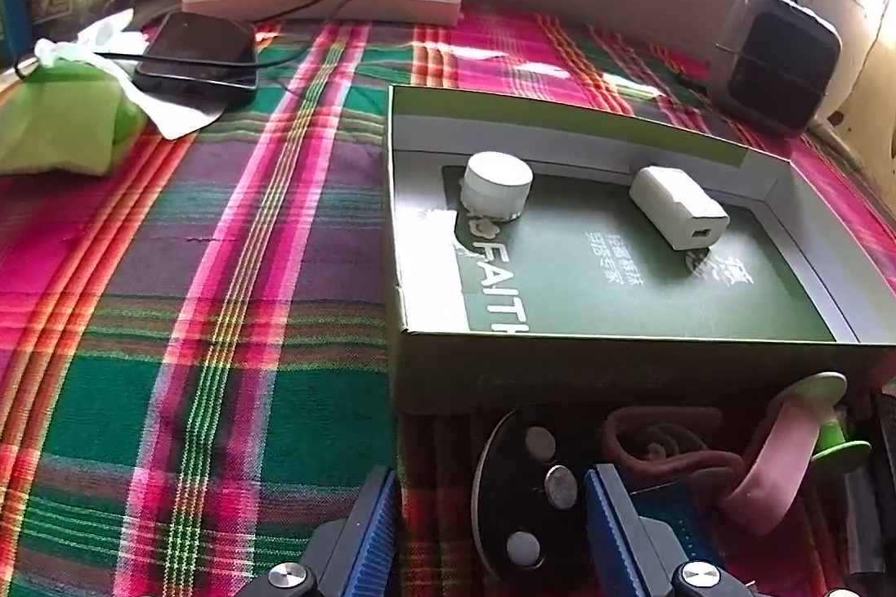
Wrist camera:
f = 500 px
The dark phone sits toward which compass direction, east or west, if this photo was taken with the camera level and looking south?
east
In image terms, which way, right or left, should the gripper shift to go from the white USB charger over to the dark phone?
left
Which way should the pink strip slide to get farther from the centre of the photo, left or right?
right
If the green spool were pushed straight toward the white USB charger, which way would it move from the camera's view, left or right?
left
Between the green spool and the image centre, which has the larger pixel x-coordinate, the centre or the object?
the object
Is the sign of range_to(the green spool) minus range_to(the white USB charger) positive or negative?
negative
